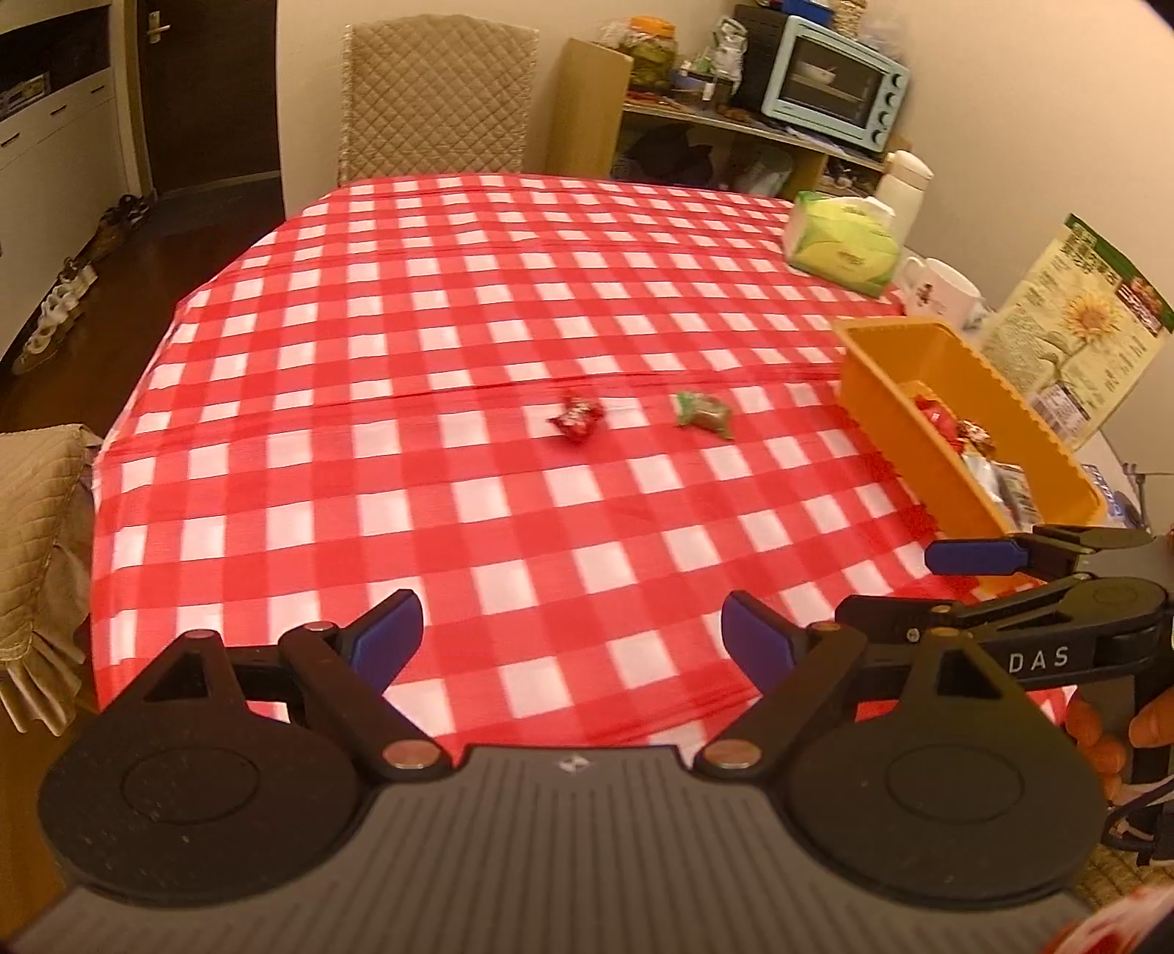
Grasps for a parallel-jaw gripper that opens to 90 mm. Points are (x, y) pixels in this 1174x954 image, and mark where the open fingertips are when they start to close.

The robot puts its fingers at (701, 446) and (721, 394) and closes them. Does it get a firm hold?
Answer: Yes

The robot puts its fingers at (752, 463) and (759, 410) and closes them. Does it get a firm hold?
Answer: No

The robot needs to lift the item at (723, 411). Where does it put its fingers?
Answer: [[699, 434], [709, 390]]

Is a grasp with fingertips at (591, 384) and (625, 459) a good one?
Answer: No

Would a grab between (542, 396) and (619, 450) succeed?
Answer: Yes

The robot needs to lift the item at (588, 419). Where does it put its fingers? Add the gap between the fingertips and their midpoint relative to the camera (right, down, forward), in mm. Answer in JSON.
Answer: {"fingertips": [[551, 405], [608, 434]], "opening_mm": 44, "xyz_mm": [4, -29, 360]}

